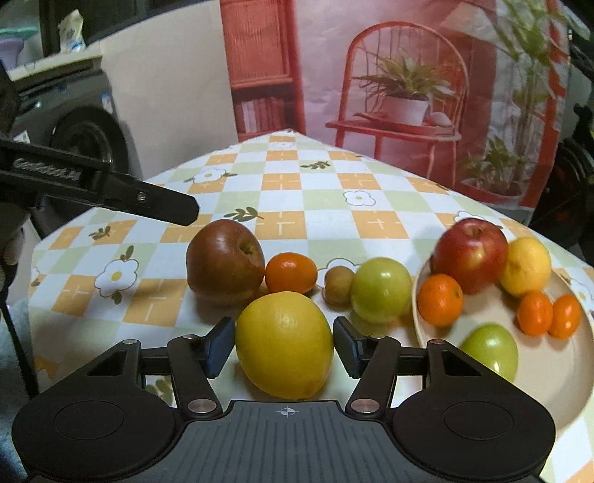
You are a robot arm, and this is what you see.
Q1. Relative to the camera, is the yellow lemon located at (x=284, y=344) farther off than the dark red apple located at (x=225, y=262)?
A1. no

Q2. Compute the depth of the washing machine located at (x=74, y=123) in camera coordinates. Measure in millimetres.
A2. 733 mm

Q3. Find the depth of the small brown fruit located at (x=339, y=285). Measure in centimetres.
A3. 20.1 cm

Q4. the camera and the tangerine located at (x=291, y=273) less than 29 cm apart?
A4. yes

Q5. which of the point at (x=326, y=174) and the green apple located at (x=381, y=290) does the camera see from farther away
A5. the point at (x=326, y=174)

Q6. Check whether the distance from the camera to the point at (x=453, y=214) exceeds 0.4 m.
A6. no

